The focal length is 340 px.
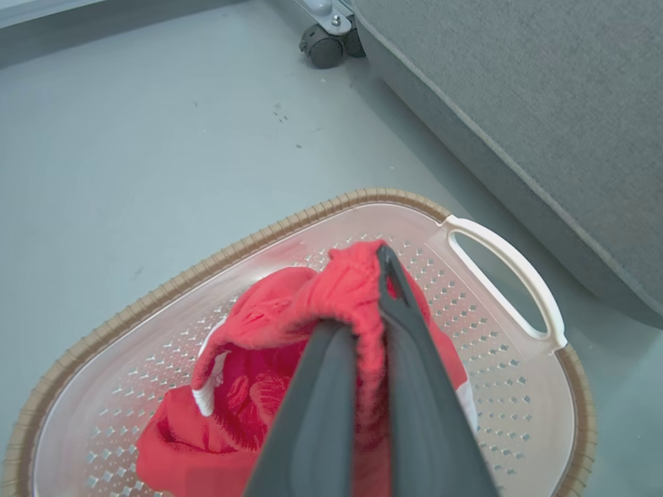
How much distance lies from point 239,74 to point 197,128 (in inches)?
4.56

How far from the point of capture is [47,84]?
461mm

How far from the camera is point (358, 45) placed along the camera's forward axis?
0.505m

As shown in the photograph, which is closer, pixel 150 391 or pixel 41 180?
pixel 150 391

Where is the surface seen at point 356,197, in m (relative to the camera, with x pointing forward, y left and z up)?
(0.244, -0.019, 0.038)

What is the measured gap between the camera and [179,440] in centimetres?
23.0

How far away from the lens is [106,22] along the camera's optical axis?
0.504m

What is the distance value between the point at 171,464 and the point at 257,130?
0.379 metres

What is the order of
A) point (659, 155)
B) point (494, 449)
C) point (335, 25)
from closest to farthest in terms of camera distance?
1. point (659, 155)
2. point (494, 449)
3. point (335, 25)

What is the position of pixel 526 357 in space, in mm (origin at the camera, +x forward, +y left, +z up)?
(238, -144, -81)

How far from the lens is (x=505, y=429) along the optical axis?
0.828ft

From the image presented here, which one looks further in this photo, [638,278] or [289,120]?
[289,120]

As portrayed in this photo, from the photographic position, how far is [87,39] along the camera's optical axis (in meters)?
0.498

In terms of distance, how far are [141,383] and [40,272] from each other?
8.84 inches

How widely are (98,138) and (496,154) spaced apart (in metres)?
0.472

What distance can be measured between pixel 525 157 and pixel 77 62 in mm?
598

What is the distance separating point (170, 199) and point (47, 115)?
0.696 feet

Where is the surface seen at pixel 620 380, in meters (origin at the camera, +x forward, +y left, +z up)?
(0.357, -0.334, -0.154)

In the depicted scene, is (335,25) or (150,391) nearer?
(150,391)

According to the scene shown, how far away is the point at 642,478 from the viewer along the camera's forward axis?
0.315m

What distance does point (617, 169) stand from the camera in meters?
0.239

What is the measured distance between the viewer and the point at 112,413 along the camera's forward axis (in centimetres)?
21.7

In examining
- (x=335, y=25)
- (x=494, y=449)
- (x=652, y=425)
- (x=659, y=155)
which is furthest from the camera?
(x=335, y=25)
